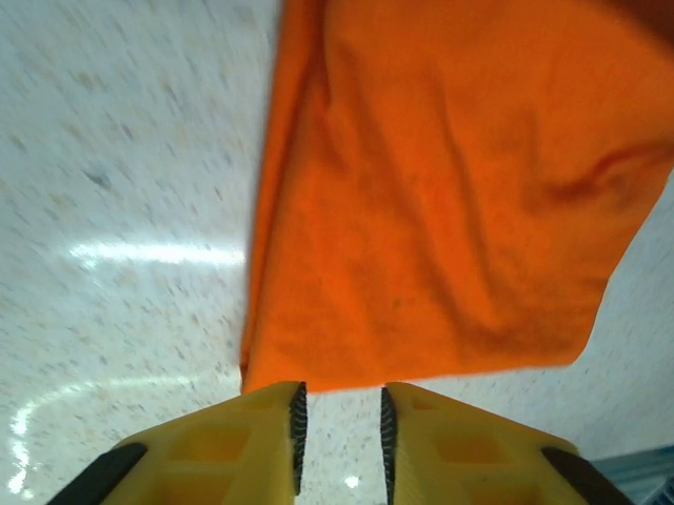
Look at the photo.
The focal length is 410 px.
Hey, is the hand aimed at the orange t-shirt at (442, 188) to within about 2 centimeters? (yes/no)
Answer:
no
